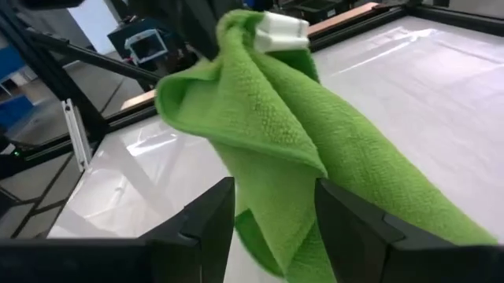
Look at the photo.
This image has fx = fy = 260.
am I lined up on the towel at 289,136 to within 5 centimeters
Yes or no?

Yes

